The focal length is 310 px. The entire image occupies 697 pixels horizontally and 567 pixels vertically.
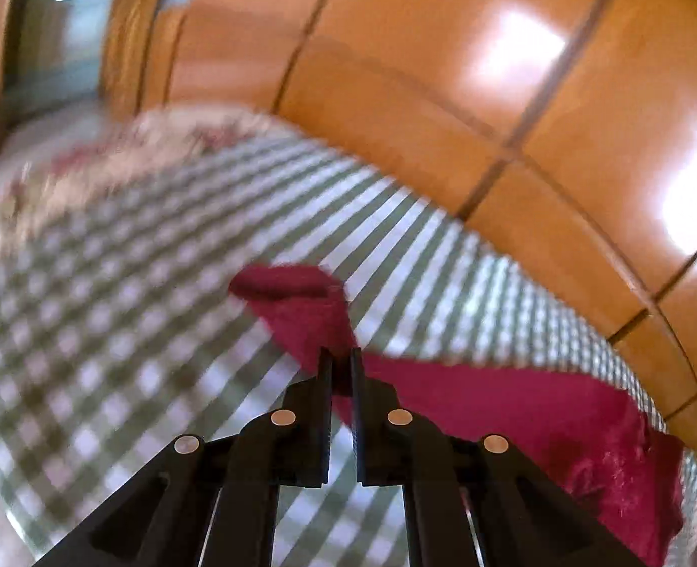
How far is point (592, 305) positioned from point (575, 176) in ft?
0.792

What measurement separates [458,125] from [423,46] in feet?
0.453

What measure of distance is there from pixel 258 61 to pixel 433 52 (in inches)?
13.44

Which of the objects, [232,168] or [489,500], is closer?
[489,500]

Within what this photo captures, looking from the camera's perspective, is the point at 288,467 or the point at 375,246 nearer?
the point at 288,467

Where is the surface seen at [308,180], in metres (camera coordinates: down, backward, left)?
(-0.126, -0.364, 0.048)

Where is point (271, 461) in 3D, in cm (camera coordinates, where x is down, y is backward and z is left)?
(4.1, -6.2, 1.7)

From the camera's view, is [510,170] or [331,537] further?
[510,170]

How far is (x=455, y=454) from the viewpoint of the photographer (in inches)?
2.78

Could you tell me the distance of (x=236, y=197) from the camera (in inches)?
11.56

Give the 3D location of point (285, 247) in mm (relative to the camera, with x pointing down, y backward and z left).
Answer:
(-33, -277, 57)

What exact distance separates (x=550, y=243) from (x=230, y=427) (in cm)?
51.7

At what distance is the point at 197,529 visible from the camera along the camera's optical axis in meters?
0.045

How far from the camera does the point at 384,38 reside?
14.79 inches

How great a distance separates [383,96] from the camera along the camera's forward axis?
439mm

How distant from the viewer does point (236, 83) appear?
52.7 cm

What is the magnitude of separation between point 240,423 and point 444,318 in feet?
0.717

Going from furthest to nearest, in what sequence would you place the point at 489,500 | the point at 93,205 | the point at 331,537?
the point at 93,205, the point at 331,537, the point at 489,500

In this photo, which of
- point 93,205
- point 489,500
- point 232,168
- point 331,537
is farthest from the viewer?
point 232,168

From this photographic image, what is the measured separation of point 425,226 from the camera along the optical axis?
0.400 m

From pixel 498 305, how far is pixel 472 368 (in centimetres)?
12.9

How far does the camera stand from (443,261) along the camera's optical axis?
0.366 m

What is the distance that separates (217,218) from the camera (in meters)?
0.264
